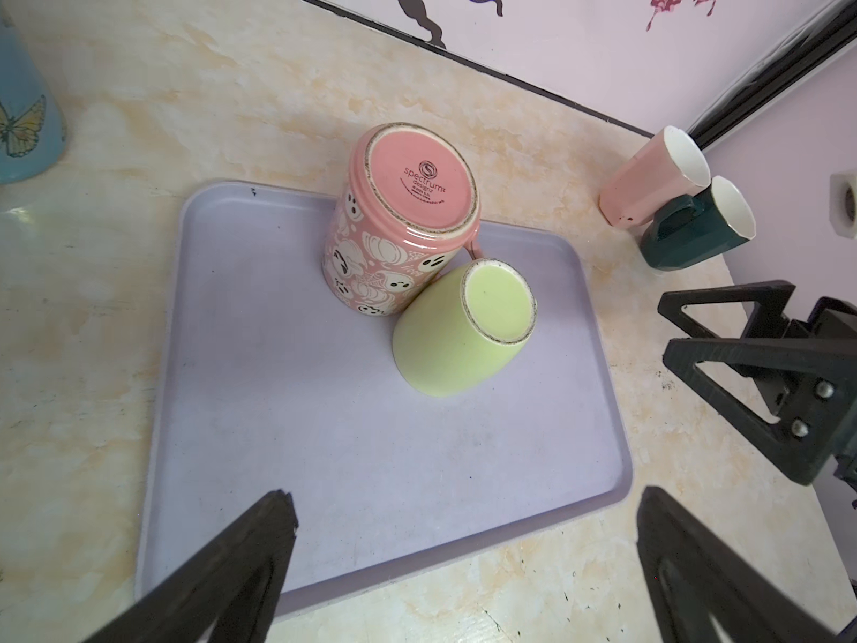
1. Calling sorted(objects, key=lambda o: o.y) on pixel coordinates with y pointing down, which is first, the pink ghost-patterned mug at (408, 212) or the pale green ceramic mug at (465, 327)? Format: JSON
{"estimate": "the pink ghost-patterned mug"}
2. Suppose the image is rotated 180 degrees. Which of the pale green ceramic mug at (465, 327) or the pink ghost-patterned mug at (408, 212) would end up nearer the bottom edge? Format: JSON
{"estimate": "the pink ghost-patterned mug"}
